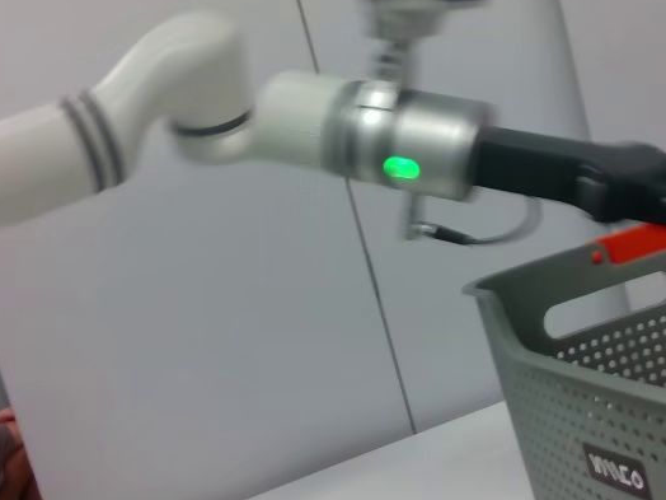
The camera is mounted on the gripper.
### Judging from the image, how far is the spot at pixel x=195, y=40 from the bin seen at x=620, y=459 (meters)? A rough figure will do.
Somewhere around 0.35m.

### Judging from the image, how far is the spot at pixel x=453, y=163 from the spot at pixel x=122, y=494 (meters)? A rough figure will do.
Somewhere around 0.53m.

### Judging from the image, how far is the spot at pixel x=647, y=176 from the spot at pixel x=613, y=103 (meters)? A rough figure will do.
Somewhere around 0.41m.

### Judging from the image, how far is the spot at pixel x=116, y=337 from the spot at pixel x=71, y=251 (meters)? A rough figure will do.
Somewhere around 0.10m.

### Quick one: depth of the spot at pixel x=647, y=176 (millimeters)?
Roughly 455mm from the viewpoint.

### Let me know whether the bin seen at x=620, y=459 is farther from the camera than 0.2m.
Yes

